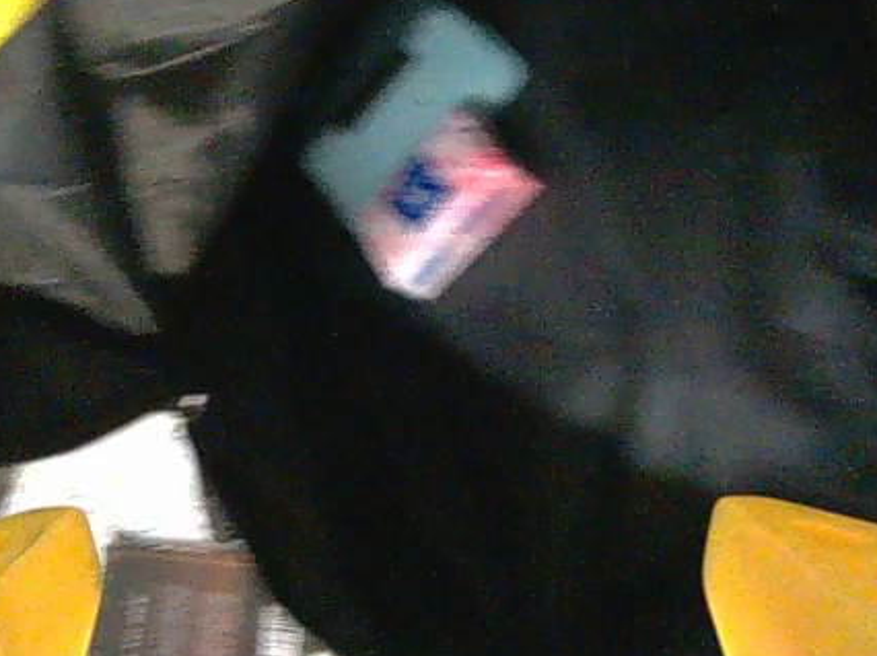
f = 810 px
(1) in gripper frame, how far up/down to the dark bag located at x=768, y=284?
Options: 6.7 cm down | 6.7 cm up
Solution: 6.7 cm down
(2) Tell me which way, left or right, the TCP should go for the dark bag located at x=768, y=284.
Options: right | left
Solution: right
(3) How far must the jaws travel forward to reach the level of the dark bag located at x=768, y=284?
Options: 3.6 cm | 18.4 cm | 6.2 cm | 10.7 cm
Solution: 18.4 cm
